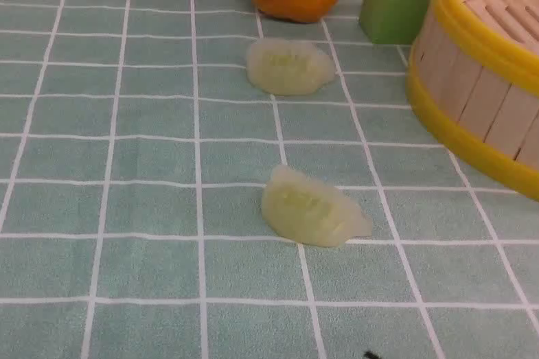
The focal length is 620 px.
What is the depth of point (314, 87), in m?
0.405
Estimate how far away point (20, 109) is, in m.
0.373
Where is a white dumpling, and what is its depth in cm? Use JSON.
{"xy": [290, 69], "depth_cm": 40.7}
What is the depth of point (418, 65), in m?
0.392
